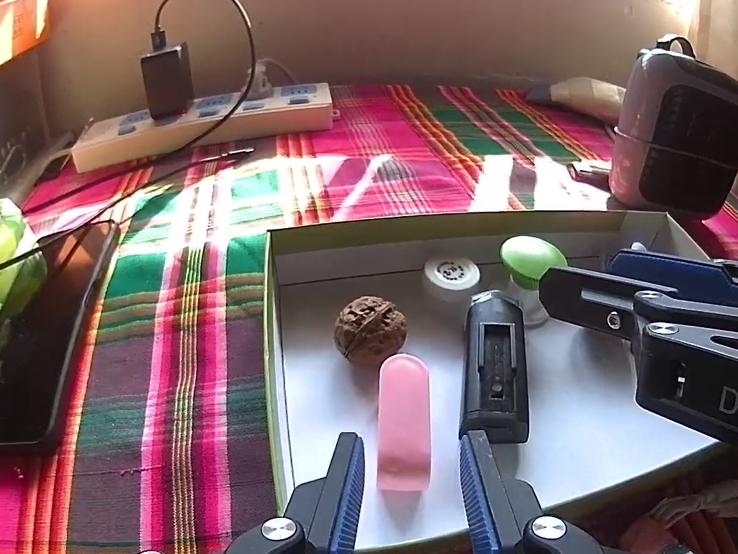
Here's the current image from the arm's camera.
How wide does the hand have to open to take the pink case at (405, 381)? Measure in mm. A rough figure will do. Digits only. 17
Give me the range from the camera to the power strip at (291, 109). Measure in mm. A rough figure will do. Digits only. 330
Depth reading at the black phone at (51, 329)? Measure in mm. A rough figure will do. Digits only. 173
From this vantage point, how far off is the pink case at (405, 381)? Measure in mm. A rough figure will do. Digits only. 152
